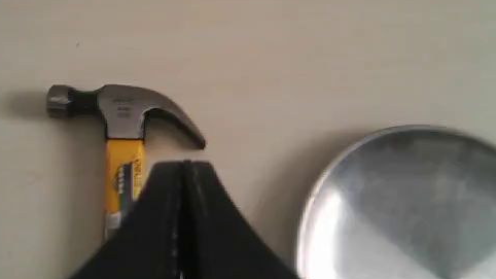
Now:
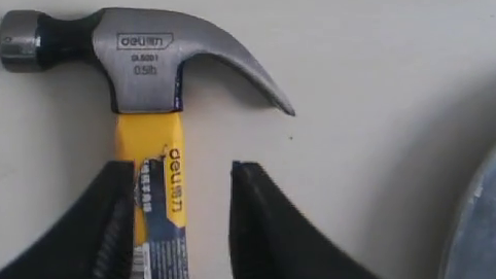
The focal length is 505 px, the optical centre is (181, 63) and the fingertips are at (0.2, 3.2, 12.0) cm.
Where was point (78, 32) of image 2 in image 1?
[90, 95]
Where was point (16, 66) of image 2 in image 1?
[55, 113]
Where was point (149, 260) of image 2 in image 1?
[119, 222]
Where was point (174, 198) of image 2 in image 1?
[136, 187]
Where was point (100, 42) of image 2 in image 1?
[101, 100]
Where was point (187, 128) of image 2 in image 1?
[145, 151]
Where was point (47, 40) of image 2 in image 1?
[73, 100]
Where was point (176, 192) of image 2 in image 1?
[138, 184]
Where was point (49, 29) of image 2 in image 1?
[74, 95]
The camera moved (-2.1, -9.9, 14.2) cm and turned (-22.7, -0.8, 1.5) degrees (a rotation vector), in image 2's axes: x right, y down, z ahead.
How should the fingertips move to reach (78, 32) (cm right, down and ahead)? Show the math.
Match in image 1: (90, 95)
Lens distortion: small
Without the rotation = (90, 95) rotated by (22.7, 0.8, -1.5) degrees = (91, -109)
Shift in y = -109 − 32 = -141 px
Pixels from centre = -109 − 63 = -172 px
Depth = (focal length × move down − pixels from centre × move ahead) ÷ shift = (505 × (-9.9) − (-172) × 14.2) ÷ (-141) = (-4999.5 − (-2442.4)) ÷ (-141) = -2557.1 ÷ (-141) = 18.1 cm
Right of the camera = (x − centre x) × depth ÷ focal length = (78 − 181) × 18.1 ÷ 505 = -3.7 cm
Down from the camera = (y − centre y) × depth ÷ focal length = (32 − 63) × 18.1 ÷ 505 = -1.1 cm
Offset = (right, down, depth) − fingertips = (-3.7, -1.1, 18.1) − (0.2, 3.2, 12.0) = (-3.9, -4.3, 6.1) cm
Between the fingers? no
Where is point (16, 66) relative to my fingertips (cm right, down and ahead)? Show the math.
Match in image 1: (55, 113)
Lens distortion: small
Without the rotation = (55, 113) rotated by (22.7, 0.8, -1.5) degrees = (56, -88)
Shift in y = -88 − 66 = -154 px
Pixels from centre = -88 − 63 = -151 px
Depth = (focal length × move down − pixels from centre × move ahead) ÷ shift = (505 × (-9.9) − (-151) × 14.2) ÷ (-154) = (-4999.5 − (-2144.2)) ÷ (-154) = -2855.3 ÷ (-154) = 18.5 cm
Right of the camera = (x − centre x) × depth ÷ focal length = (16 − 181) × 18.5 ÷ 505 = -6.0 cm
Down from the camera = (y − centre y) × depth ÷ focal length = (66 − 63) × 18.5 ÷ 505 = 0.1 cm
Offset = (right, down, depth) − fingertips = (-6.0, 0.1, 18.5) − (0.2, 3.2, 12.0) = (-6.2, -3.1, 6.5) cm
Between the fingers? no
